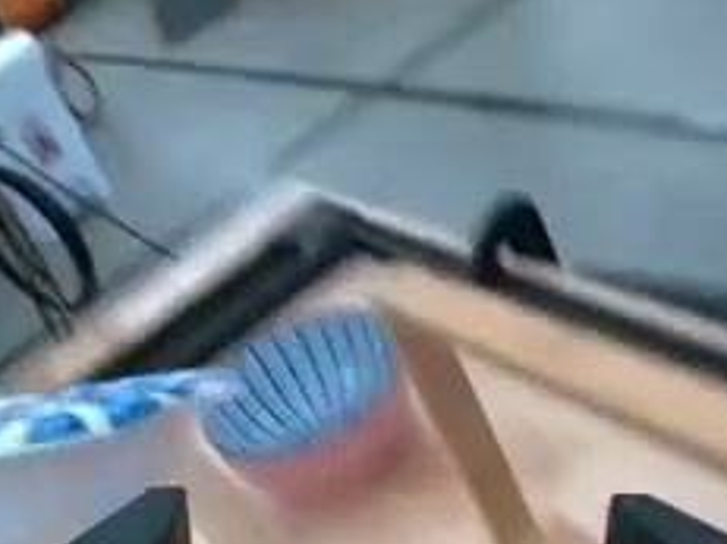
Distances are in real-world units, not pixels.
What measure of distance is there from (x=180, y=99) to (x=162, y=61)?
72.6 cm

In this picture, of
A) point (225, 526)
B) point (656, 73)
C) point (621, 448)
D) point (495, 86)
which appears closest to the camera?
point (621, 448)

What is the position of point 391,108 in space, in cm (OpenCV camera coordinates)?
(8.6, -53.0, 340.9)

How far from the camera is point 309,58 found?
418.2 centimetres

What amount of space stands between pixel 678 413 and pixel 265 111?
3687 millimetres

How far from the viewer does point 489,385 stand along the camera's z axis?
588 millimetres

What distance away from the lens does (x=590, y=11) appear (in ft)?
11.139

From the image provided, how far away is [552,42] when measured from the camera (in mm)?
3310

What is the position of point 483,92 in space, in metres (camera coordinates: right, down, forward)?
(0.360, -0.543, 3.206)

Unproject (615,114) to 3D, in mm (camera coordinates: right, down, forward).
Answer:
(656, -408, 2759)

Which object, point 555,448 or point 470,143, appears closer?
point 555,448

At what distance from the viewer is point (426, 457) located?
0.556 meters

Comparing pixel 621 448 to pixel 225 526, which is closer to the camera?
pixel 621 448

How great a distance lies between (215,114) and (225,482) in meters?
3.581

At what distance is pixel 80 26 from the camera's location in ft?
19.349

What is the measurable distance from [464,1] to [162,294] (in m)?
3.359

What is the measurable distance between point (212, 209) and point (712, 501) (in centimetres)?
294.4

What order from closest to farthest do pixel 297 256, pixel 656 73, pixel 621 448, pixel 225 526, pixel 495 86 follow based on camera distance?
pixel 621 448, pixel 225 526, pixel 297 256, pixel 656 73, pixel 495 86

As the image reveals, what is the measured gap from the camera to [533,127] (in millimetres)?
2891

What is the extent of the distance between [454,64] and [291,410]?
303.6cm

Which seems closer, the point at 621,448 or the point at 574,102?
the point at 621,448

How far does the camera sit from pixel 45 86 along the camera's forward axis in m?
3.410

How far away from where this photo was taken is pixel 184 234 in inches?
127.32
